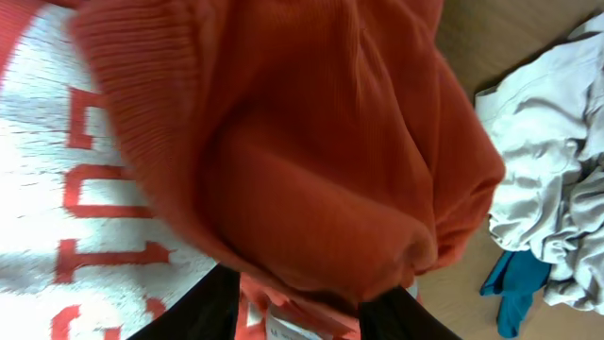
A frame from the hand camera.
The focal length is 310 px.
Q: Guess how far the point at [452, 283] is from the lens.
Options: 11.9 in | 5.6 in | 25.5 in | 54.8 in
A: 11.9 in
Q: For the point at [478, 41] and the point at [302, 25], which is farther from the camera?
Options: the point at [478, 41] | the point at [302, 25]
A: the point at [478, 41]
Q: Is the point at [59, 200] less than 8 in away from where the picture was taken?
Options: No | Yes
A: Yes
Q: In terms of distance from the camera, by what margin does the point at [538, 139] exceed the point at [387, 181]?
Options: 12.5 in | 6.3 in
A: 6.3 in
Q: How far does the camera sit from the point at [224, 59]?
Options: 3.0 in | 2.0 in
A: 3.0 in
